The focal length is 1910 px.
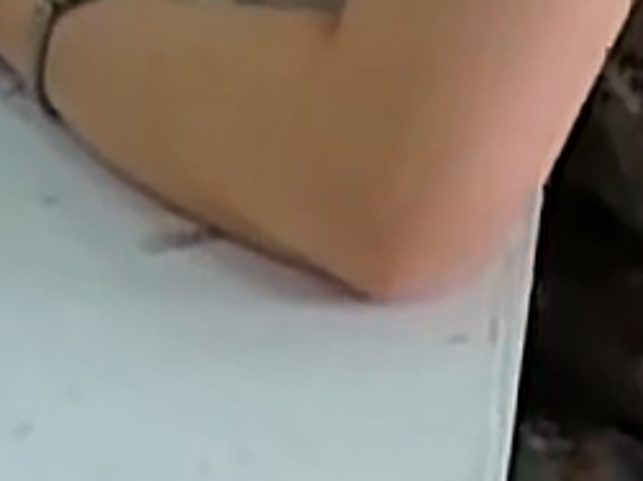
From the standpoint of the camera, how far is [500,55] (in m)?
0.569

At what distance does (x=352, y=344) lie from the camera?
560 mm

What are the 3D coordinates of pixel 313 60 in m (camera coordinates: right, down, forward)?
(-0.002, -0.054, 0.571)

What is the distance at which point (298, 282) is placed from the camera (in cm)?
58.3

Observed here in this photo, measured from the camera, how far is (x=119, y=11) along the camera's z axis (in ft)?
2.083

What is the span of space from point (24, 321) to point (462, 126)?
0.460ft

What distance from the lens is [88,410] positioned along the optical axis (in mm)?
515

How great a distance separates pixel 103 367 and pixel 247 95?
0.103 metres

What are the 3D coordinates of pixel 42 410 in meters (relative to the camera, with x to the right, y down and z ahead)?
(-0.076, 0.047, 0.517)

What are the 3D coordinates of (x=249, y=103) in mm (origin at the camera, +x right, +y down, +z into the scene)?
(-22, -42, 585)

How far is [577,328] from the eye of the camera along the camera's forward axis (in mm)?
860

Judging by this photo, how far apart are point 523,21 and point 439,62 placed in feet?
0.096

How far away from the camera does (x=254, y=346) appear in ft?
1.809

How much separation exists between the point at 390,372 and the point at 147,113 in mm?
137

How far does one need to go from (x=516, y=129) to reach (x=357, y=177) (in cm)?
4.9

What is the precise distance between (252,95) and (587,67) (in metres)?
0.100

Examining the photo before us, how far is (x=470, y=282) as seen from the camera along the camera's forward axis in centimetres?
58.3

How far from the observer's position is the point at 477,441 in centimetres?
51.8
